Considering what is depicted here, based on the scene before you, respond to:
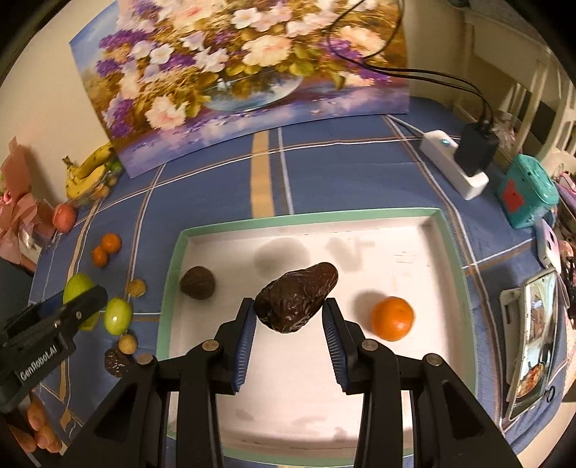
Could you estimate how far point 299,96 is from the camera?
30.2 centimetres

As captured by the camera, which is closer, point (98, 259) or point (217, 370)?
point (217, 370)

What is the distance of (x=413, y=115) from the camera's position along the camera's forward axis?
1.042 ft

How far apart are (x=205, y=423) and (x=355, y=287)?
0.595 feet

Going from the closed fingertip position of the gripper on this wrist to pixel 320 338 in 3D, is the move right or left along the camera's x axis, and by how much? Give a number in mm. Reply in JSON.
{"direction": "right", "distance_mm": 28}

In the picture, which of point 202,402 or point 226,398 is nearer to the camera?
point 202,402

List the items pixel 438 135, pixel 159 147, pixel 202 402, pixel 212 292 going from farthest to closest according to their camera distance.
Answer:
pixel 159 147
pixel 438 135
pixel 212 292
pixel 202 402

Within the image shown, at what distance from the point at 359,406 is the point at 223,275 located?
0.621ft

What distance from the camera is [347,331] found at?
0.084 m

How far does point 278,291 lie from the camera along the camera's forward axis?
0.111 meters

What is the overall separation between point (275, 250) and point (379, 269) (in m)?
0.109

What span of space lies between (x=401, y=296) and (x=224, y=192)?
0.249 m

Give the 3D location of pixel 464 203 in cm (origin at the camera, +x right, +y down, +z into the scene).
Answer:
(23.5, -5.8, 21.9)

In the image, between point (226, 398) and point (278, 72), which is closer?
point (226, 398)

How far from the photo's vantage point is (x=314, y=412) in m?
0.153

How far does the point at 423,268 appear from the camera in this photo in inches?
7.64

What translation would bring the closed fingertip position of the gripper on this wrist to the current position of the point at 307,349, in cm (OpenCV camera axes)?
(1.7, 5.4, 5.2)

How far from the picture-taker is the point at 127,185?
14.69 inches

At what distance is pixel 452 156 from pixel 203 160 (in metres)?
0.391

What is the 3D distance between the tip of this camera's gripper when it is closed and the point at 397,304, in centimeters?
9.2

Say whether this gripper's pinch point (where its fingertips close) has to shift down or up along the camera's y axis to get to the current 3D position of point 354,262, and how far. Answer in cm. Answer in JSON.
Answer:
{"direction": "up", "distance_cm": 2.1}

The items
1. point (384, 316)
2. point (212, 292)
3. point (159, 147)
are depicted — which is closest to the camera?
point (384, 316)

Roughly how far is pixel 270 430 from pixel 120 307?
0.220m

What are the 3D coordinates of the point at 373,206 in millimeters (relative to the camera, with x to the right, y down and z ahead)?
(97, -45, 234)

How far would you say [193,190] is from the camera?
302 millimetres

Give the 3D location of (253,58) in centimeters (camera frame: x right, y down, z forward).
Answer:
(-5.1, -29.2, 24.5)

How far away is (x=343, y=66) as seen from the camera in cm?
25.9
